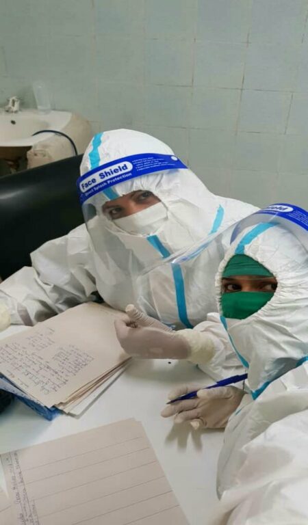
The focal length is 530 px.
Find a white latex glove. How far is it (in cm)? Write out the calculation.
Pixel: (160, 339)
Edges: (115, 327), (213, 353)
Size in pixels = √((213 − 115)² + (353 − 327)²) = 101 px
Actual size ≈ 18.6 cm
Distance from the camera = focal length × actual size ÷ size in pixels = 530 × 18.6 ÷ 101 = 97.6 cm
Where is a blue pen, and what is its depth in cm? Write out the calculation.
Pixel: (211, 386)
Edges: (167, 402), (246, 374)
Size in pixels = √((246 − 167)² + (402 − 374)²) = 84 px
Actual size ≈ 14.1 cm
Distance from the camera = focal length × actual size ÷ size in pixels = 530 × 14.1 ÷ 84 = 89.0 cm
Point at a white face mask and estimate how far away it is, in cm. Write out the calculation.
Pixel: (144, 220)
Edges: (118, 227), (167, 213)
Size in pixels = √((167 − 118)² + (227 − 213)²) = 51 px
Actual size ≈ 10.3 cm
Distance from the camera = focal length × actual size ÷ size in pixels = 530 × 10.3 ÷ 51 = 107.0 cm
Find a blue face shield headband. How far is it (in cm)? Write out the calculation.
Pixel: (123, 172)
Edges: (78, 187), (176, 157)
Size in pixels = √((176 − 78)² + (187 − 157)²) = 102 px
Actual size ≈ 20.4 cm
Distance from the camera = focal length × actual size ÷ size in pixels = 530 × 20.4 ÷ 102 = 106.0 cm
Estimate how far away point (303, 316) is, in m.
0.773
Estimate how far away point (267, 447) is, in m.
0.648
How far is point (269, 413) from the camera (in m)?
0.718
